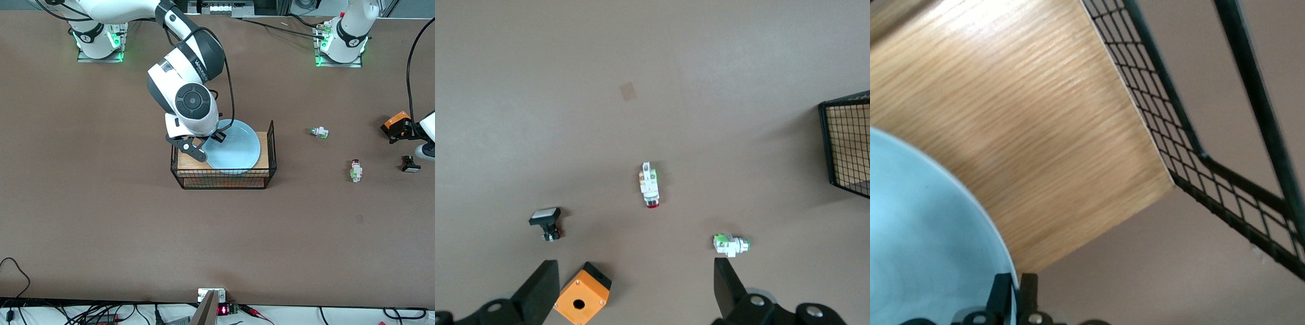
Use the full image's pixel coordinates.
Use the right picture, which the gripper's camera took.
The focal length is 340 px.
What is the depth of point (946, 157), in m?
0.17
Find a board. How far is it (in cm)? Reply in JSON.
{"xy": [1021, 118], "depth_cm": 16.6}
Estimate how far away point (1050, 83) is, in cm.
16.2
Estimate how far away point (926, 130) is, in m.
0.16
